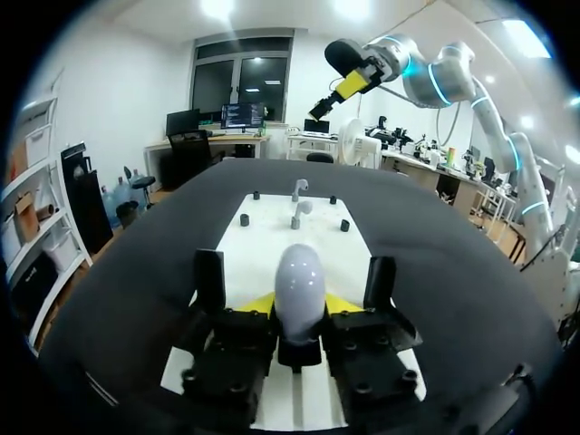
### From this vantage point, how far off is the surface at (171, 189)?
218.3 centimeters.

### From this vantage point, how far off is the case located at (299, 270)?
8.2 centimeters.

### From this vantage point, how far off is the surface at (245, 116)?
205.2 centimeters.

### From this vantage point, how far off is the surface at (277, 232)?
21.2 centimeters.

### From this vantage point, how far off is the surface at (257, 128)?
214.7 centimeters.

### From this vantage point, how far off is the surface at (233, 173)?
44.7 centimeters.

